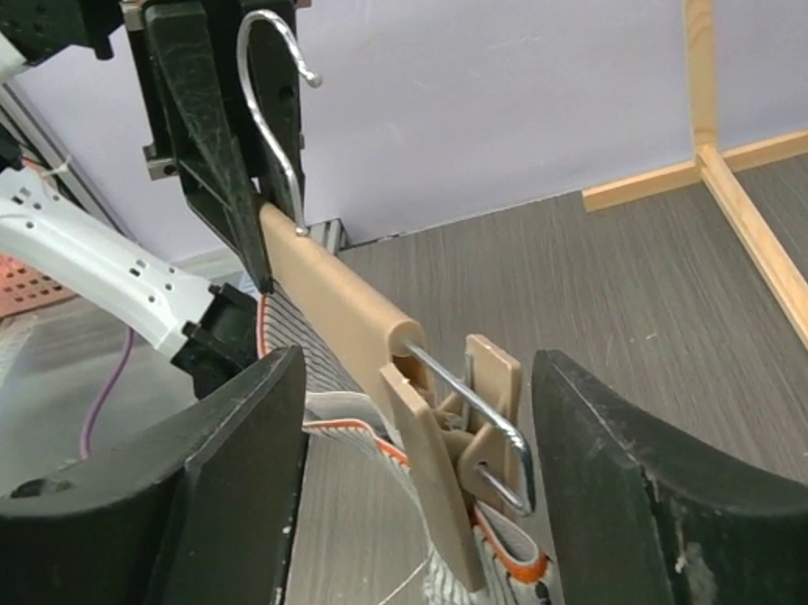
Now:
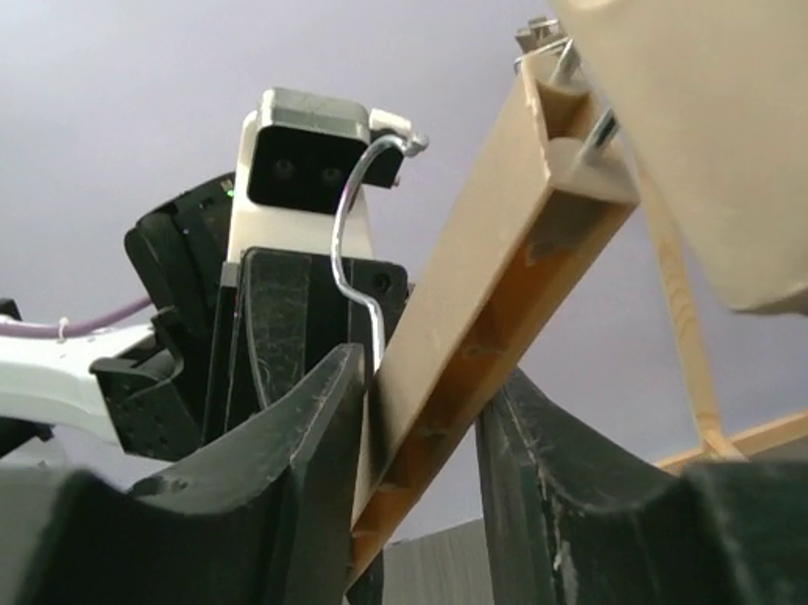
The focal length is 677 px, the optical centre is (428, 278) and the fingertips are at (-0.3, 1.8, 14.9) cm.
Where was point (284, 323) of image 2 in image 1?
[198, 77]
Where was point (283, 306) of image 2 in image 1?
[193, 61]
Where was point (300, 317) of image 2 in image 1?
[209, 68]
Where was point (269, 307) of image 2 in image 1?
[181, 65]
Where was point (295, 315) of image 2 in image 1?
[205, 67]
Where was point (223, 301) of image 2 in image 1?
[133, 41]
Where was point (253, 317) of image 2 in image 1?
[170, 76]
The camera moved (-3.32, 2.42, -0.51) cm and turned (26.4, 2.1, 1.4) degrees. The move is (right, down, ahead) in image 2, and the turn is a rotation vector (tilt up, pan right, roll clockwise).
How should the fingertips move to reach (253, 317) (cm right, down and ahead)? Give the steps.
Match in image 1: (170, 76)
Lens distortion: small
With the camera's turn undone = (170, 76) rotated by (-26.4, -2.1, -1.4) degrees = (147, 401)
Shift in x = 147 − 253 = -106 px
Pixels from centre = 147 − 428 = -281 px
Depth = (focal length × move right − pixels from centre × move ahead) ÷ shift = (677 × (-3.32) − (-281) × (-0.51)) ÷ (-106) = (-2247.64 − 143.31) ÷ (-106) = -2390.95 ÷ (-106) = 22.6 cm
Right of the camera = (x − centre x) × depth ÷ focal length = (253 − 428) × 22.6 ÷ 677 = -5.8 cm
Down from the camera = (y − centre y) × depth ÷ focal length = (317 − 278) × 22.6 ÷ 677 = 1.3 cm
From the fingertips = (right, down, depth) − fingertips = (-5.8, 1.3, 22.6) − (-0.3, 1.8, 14.9) = (-5.5, -0.5, 7.7) cm
Between the fingers? no
